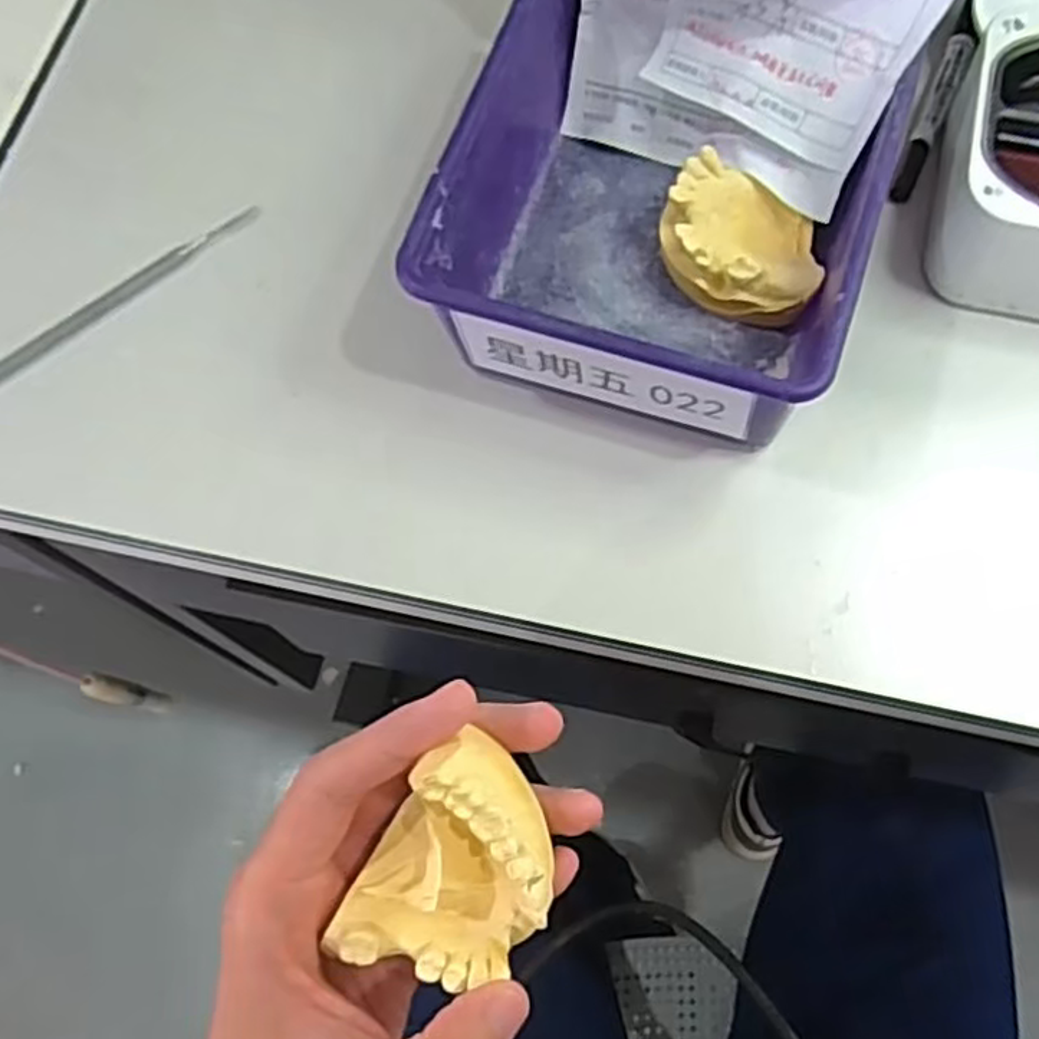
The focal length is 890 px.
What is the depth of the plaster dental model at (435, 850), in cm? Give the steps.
Edge pixels: (474, 725), (344, 964)
Actual size across the view ≈ 7.6 cm
Size in the image = √((474 - 344)² + (964 - 725)²) = 272 px
Distance = focal length × actual size / size in the image = 890 × 7.6 / 272 = 24.9 cm
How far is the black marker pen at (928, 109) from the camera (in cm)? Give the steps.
Edge pixels: (966, 33), (892, 202)
Actual size across the view ≈ 8.3 cm
Size in the image = √((966 - 892)² + (202 - 33)²) = 184 px
Distance = focal length × actual size / size in the image = 890 × 8.3 / 184 = 40.1 cm
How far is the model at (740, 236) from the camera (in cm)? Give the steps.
Edge pixels: (667, 191), (811, 299)
Actual size across the view ≈ 7.4 cm
Size in the image = √((811 - 667)² + (299 - 191)²) = 180 px
Distance = focal length × actual size / size in the image = 890 × 7.4 / 180 = 36.6 cm
